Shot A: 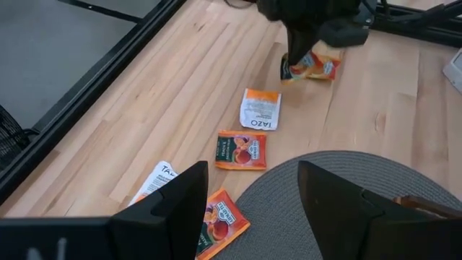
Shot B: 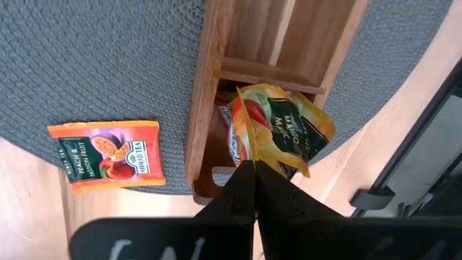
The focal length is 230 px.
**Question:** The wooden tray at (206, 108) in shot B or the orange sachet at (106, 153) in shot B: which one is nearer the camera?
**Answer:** The wooden tray.

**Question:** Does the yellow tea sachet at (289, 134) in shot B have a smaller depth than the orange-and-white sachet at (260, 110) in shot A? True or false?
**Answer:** True.

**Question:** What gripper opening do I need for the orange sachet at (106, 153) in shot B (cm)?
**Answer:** 7.4 centimeters.

